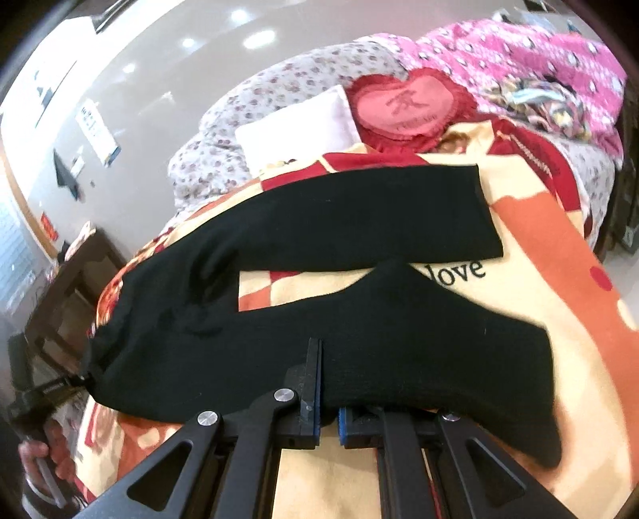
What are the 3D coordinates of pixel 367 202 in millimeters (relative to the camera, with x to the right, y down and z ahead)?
(47, -83, 237)

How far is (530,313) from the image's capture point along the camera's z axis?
0.135m

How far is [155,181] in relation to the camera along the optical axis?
3.566 feet

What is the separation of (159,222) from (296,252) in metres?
1.435

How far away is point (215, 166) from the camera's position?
81.7 centimetres

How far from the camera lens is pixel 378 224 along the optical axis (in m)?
0.227

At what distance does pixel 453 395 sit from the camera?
0.074 metres

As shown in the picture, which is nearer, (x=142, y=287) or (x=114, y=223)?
(x=142, y=287)

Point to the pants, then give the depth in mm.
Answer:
(360, 224), 234 mm

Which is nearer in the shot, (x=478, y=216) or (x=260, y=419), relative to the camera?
(x=260, y=419)

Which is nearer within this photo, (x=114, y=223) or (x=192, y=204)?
(x=192, y=204)

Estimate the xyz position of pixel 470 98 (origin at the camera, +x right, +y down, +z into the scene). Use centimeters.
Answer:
(49.3, -60.9, 52.3)

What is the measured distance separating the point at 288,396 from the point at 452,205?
216mm

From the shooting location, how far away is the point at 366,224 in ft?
0.759

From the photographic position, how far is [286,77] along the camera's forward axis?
0.669m

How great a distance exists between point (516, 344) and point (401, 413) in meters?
0.113

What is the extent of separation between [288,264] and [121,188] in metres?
1.575

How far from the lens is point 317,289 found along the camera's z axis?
233 mm
